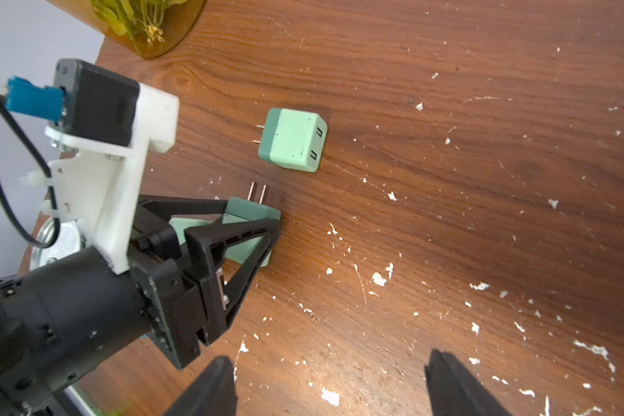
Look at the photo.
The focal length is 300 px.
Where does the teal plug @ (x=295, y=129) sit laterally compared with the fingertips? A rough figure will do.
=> 2 cm to the left.
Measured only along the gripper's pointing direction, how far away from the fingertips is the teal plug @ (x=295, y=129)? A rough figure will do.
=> 18 cm.
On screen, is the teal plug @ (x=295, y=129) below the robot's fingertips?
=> No.
